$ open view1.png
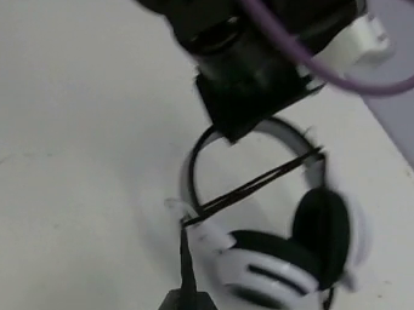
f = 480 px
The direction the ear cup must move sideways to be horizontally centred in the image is left.
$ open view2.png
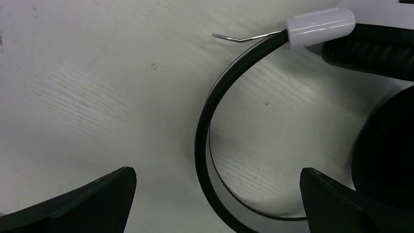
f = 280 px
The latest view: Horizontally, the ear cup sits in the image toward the right.
